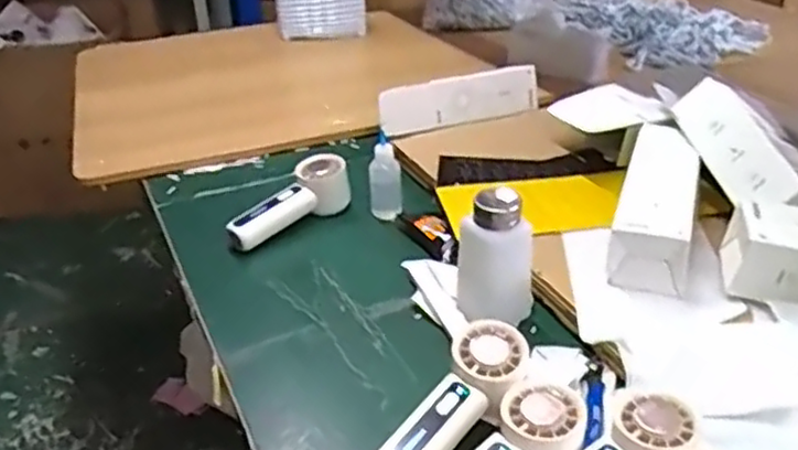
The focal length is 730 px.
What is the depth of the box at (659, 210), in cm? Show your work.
Edge pixels: (665, 125), (644, 292)
True size ≈ 16.5 cm
Size in pixels = √((665 - 644)² + (292 - 125)²) = 168 px
Depth = focal length × true size / size in pixels = 730 × 16.5 / 168 = 71.7 cm
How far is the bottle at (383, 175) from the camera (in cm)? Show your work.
Edge pixels: (382, 130), (387, 221)
True size ≈ 10.3 cm
Size in pixels = √((387 - 382)² + (221 - 130)²) = 91 px
Depth = focal length × true size / size in pixels = 730 × 10.3 / 91 = 82.6 cm
